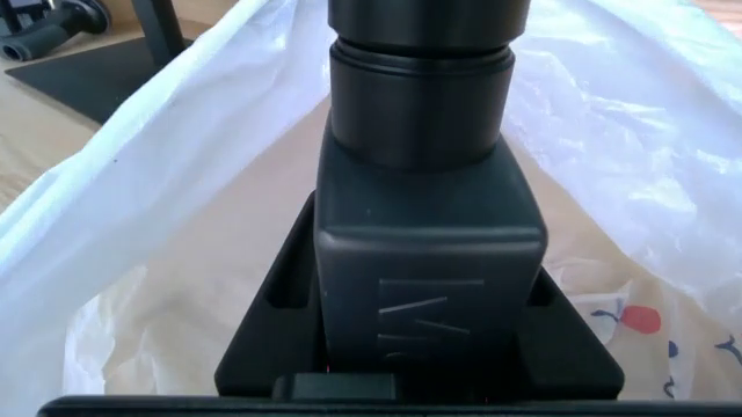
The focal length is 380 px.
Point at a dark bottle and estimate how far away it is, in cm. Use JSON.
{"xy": [431, 229], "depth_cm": 5.8}
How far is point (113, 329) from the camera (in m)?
0.196
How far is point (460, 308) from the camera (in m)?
0.064
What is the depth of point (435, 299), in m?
0.063
